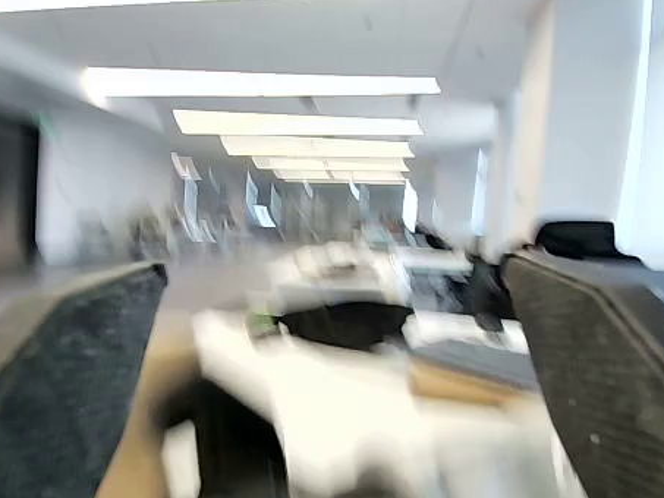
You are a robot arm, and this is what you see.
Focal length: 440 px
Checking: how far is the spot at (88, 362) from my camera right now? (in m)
0.067
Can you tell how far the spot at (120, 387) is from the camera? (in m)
0.075
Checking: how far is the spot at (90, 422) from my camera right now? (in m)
0.067
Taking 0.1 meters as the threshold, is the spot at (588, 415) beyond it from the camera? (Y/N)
N
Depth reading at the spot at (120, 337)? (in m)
0.076
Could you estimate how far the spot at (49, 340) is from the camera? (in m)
0.059
